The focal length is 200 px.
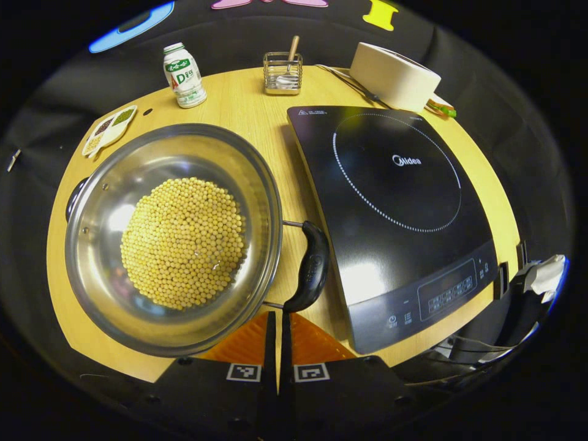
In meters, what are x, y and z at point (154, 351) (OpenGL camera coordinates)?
(-0.128, -0.142, -0.108)

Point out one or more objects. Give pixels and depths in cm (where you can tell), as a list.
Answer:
- wire holder (282, 73)
- small bottle (185, 76)
- small divided dish (110, 129)
- steel pot (98, 245)
- black induction cooktop (399, 208): 19.1 cm
- white toaster (396, 76)

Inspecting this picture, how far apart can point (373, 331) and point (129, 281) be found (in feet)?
0.972

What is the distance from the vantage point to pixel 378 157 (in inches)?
8.37

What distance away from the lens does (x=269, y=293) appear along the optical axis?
20.2 centimetres

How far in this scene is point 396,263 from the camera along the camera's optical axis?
17.2 centimetres

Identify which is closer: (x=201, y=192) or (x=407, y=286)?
(x=407, y=286)

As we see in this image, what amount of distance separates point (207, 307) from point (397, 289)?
19.9cm

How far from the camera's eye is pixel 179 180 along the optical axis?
228mm

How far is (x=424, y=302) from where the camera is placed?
15.8 centimetres

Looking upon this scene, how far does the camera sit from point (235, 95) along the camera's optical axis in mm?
334

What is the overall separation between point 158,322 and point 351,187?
10.85 inches

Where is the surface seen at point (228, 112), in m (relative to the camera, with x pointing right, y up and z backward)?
(-0.119, 0.239, -0.310)

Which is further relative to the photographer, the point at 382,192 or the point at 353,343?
the point at 382,192

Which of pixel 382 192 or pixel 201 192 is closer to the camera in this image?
pixel 382 192

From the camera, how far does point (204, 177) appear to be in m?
0.229

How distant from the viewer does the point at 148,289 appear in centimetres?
18.0

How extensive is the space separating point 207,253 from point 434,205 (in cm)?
27.8
